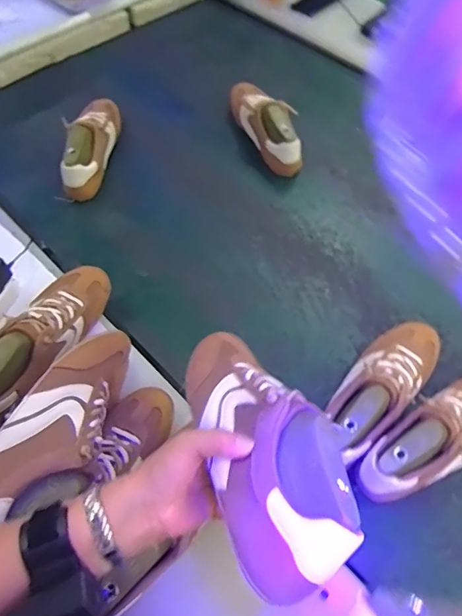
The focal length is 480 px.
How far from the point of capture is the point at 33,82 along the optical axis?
1.169 meters

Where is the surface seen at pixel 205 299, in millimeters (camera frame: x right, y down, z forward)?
(-44, -16, 829)

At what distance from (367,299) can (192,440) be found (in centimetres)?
51.3

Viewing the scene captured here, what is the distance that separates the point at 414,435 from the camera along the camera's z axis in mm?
601

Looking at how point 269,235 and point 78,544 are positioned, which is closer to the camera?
point 78,544

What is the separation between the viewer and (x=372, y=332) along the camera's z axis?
30.45 inches

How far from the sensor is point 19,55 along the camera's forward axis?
114.0 cm

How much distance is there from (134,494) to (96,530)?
0.039 m

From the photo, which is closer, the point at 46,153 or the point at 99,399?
the point at 99,399

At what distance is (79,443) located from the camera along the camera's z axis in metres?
0.492

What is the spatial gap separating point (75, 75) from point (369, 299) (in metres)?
0.931

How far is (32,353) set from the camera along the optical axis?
62.0 centimetres

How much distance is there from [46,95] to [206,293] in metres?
0.731

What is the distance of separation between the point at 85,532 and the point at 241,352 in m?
0.214

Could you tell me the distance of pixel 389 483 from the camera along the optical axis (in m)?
0.590

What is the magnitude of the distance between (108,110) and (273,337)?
62.5cm

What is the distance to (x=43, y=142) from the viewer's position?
102.3cm

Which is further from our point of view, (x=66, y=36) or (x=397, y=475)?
(x=66, y=36)

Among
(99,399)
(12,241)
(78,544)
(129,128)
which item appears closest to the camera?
(78,544)

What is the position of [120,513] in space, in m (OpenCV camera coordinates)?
(-0.086, 0.159, 0.379)

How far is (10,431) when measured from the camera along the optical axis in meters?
0.478

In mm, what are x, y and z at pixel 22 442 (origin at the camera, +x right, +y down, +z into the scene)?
(-204, 131, 478)

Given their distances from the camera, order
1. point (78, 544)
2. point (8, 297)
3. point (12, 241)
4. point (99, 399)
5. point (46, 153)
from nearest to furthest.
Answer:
point (78, 544) < point (99, 399) < point (8, 297) < point (12, 241) < point (46, 153)
